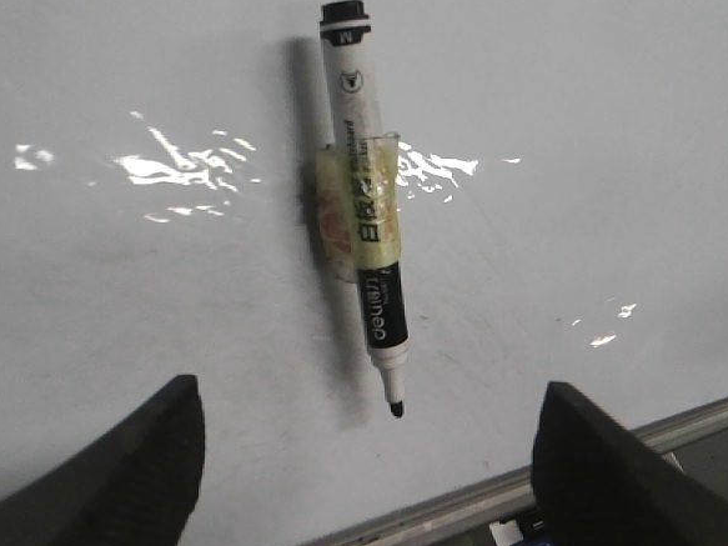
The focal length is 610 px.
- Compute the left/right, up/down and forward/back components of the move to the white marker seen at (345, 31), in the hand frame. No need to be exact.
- left 7 millimetres, then up 68 millimetres, then forward 82 millimetres
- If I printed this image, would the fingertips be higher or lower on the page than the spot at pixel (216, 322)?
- lower
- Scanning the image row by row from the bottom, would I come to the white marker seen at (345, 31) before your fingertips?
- no
